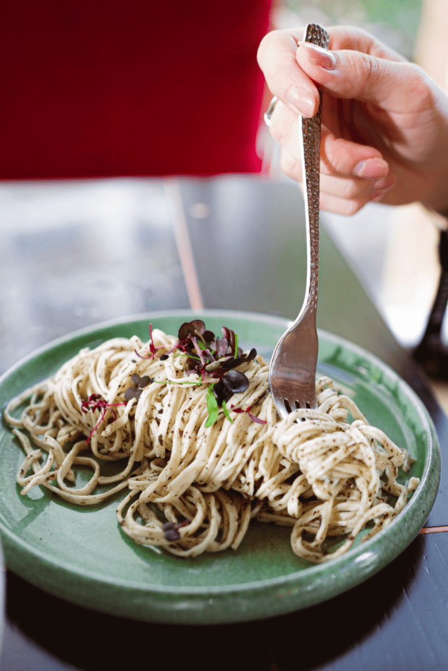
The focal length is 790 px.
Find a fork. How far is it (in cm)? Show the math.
Position in the image: (304, 329)
Edges: (282, 418), (323, 29)
Span in pixels = sqrt((323 - 282)**2 + (418 - 29)**2) = 391 px
Actual span ~ 19.9 cm
Distance from the camera = focal length * actual span / span in pixels = 790 * 19.9 / 391 = 40.2 cm
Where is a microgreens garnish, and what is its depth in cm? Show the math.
Position in the image: (204, 365)
Edges: (136, 353), (246, 377)
Span in pixels = sqrt((246 - 136)**2 + (377 - 353)**2) = 113 px
Actual span ~ 5.7 cm
Distance from the camera = focal length * actual span / span in pixels = 790 * 5.7 / 113 = 39.8 cm
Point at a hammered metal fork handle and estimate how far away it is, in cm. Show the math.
Position in the image: (312, 185)
Edges: (314, 23), (314, 317)
Span in pixels = 317 - 23 = 294 px
Actual span ~ 15.1 cm
Distance from the camera = focal length * actual span / span in pixels = 790 * 15.1 / 294 = 40.6 cm
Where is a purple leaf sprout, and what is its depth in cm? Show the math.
Position in the image: (100, 406)
Edges: (86, 444), (102, 397)
Span in pixels = sqrt((102 - 86)**2 + (444 - 397)**2) = 50 px
Actual span ~ 2.6 cm
Distance from the camera = focal length * actual span / span in pixels = 790 * 2.6 / 50 = 41.1 cm
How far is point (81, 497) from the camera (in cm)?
36.7
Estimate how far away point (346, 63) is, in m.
0.415
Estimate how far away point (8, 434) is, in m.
0.401
